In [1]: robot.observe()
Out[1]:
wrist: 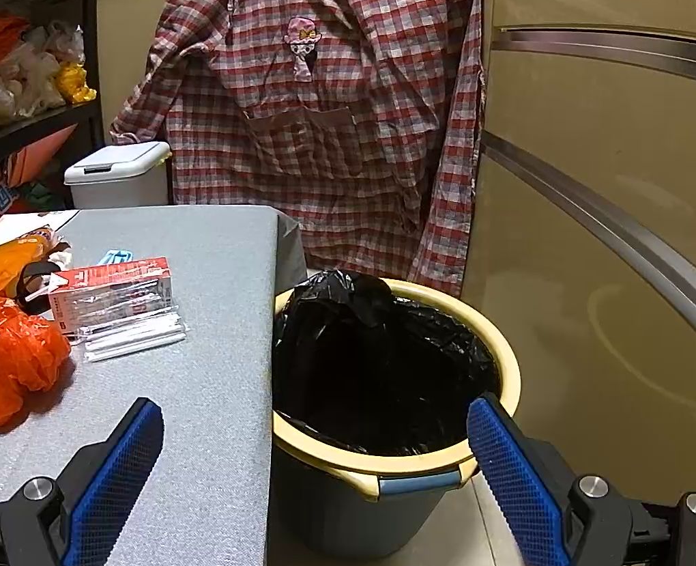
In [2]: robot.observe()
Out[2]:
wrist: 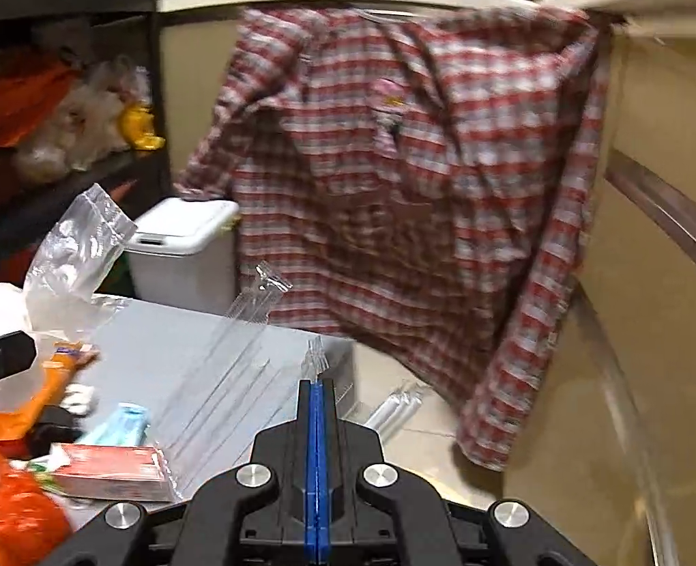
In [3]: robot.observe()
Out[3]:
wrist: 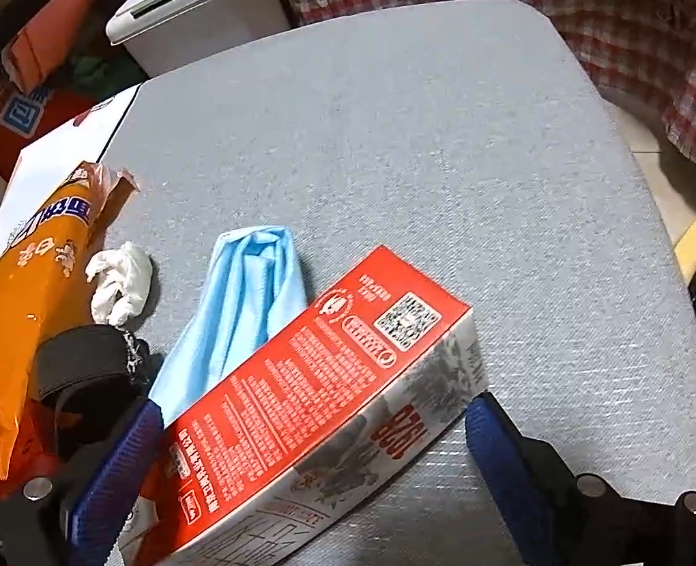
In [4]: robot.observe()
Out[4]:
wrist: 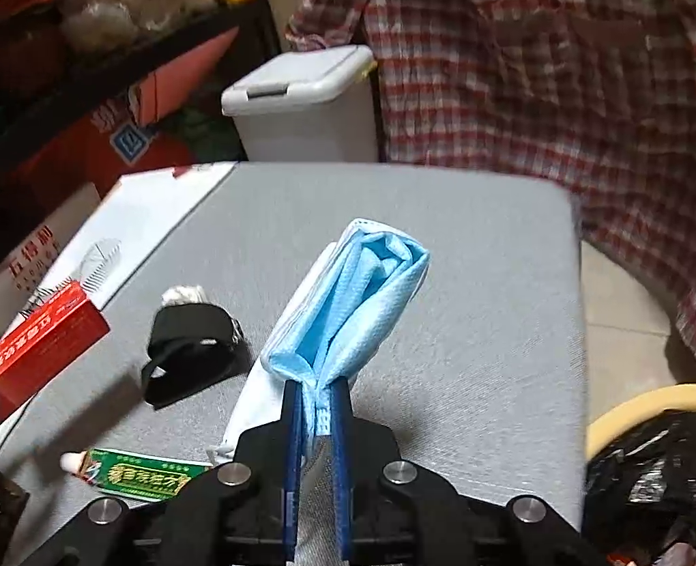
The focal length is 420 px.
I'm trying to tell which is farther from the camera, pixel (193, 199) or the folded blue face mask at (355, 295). pixel (193, 199)
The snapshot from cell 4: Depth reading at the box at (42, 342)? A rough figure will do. 7 in
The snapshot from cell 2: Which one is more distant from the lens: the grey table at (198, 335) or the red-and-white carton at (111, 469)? the grey table
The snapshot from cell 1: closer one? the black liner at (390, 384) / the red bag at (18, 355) the red bag
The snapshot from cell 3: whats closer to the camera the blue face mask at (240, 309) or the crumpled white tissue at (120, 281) the blue face mask
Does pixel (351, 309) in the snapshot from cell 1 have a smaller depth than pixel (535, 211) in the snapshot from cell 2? yes
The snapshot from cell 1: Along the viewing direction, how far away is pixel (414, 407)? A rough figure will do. 21 in
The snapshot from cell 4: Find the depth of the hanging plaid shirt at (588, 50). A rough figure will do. 18 in
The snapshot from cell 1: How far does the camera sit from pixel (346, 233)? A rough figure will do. 40 in
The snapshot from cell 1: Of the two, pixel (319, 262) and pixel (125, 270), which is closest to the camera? pixel (125, 270)
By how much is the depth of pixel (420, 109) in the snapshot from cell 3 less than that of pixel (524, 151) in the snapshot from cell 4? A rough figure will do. 20 in
